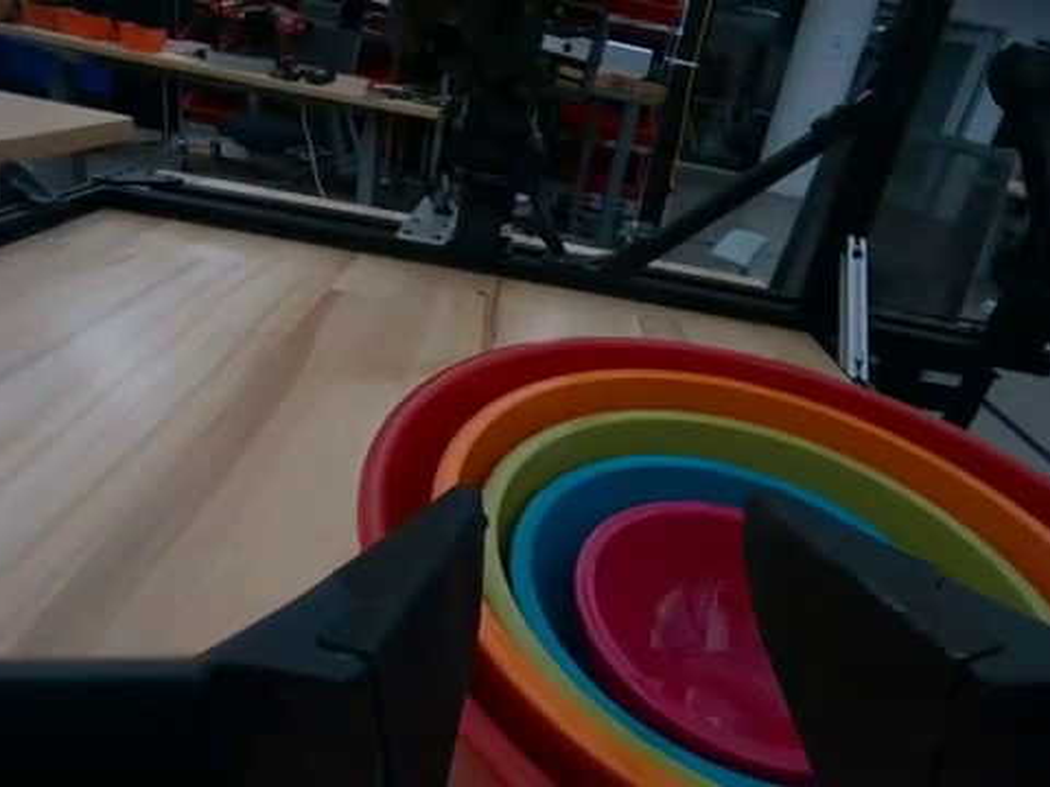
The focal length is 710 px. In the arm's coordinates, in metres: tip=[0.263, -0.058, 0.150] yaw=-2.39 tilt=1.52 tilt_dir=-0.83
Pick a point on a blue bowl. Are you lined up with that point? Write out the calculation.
Blue bowl: pixel (615, 484)
Spot straight below the gripper: (561, 755)
Error right in the picture ~ 0.020 m
Error up in the picture ~ 0.127 m
Picture right, in the arm's axes = (cos(yaw), sin(yaw)) = (cos(-2.39), sin(-2.39)) = (-0.731, -0.683)
Picture up, in the arm's axes = (-sin(yaw), cos(yaw)) = (0.683, -0.731)
Move = error right * picture right + error up * picture up = 0.020 * (-0.731, -0.683) + 0.127 * (0.683, -0.731) = (0.072, -0.106) m
New position = tip + move = (0.263, -0.058) + (0.072, -0.106) = (0.335, -0.164) m
Distance to move = sqrt(0.072**2 + (-0.106)**2) = 0.128 m
Lined up (within 0.02 m)? 0.128 >= 0.02, so no
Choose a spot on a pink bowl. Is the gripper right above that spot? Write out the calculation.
Pink bowl: pixel (663, 593)
Spot straight below the gripper: (561, 755)
Error right in the picture ~ 0.044 m
Error up in the picture ~ 0.110 m
Picture right, in the arm's axes = (cos(yaw), sin(yaw)) = (cos(-2.39), sin(-2.39)) = (-0.731, -0.683)
Picture up, in the arm's axes = (-sin(yaw), cos(yaw)) = (0.683, -0.731)
Move = error right * picture right + error up * picture up = 0.044 * (-0.731, -0.683) + 0.110 * (0.683, -0.731) = (0.043, -0.110) m
New position = tip + move = (0.263, -0.058) + (0.043, -0.110) = (0.306, -0.168) m
Distance to move = sqrt(0.043**2 + (-0.110)**2) = 0.118 m
Lined up (within 0.02 m)? 0.118 >= 0.02, so no
